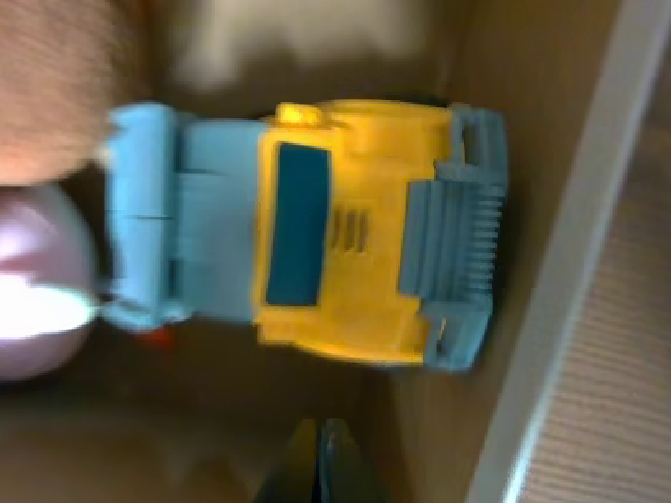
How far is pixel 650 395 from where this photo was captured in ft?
0.73

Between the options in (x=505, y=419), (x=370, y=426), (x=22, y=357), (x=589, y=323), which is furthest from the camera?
(x=589, y=323)

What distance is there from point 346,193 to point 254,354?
0.326ft

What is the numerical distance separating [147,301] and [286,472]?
0.06m

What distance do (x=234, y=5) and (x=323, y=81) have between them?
3.8cm

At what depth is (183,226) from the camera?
115 millimetres

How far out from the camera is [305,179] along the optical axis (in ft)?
0.35

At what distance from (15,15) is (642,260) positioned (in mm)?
222

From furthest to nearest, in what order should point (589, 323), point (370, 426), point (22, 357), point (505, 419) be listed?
point (589, 323)
point (370, 426)
point (22, 357)
point (505, 419)

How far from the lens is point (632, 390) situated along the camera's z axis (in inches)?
8.75

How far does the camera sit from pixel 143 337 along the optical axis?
181 mm

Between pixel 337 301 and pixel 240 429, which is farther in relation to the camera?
pixel 240 429

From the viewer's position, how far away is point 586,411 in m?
0.22

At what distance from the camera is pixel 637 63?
0.319 ft

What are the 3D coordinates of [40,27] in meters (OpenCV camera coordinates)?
(-0.056, -0.043, 0.100)

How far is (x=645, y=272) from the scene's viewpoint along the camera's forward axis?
0.22 meters

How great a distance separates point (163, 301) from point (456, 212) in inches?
2.54

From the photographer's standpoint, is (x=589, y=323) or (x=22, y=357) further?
(x=589, y=323)

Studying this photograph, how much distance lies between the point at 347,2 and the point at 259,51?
0.04m

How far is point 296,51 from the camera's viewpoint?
0.595 ft

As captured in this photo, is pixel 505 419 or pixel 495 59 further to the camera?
pixel 495 59

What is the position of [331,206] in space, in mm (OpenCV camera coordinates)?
(-1, -9, 108)

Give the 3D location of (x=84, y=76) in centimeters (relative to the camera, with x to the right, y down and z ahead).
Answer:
(-5.3, -3.7, 11.0)
